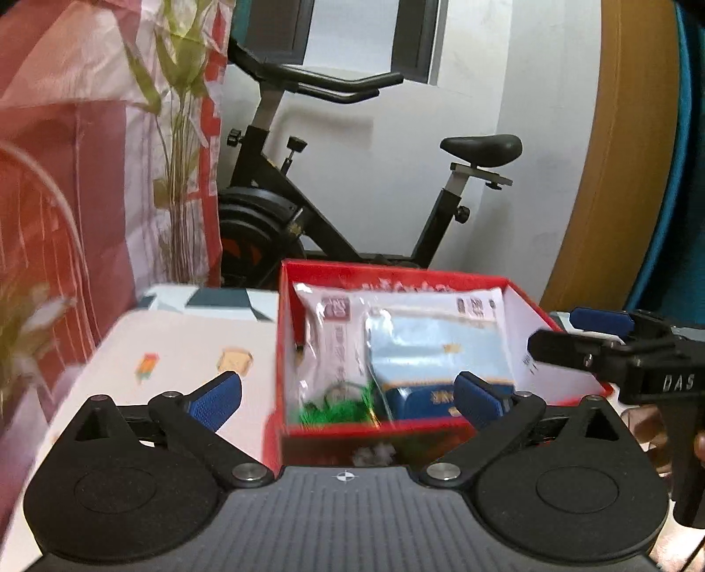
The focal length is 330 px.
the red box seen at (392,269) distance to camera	39 cm
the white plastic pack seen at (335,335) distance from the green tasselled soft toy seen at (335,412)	8 cm
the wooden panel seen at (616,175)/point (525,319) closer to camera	Point (525,319)
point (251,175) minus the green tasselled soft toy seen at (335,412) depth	53 cm
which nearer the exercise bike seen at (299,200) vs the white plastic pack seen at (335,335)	The white plastic pack
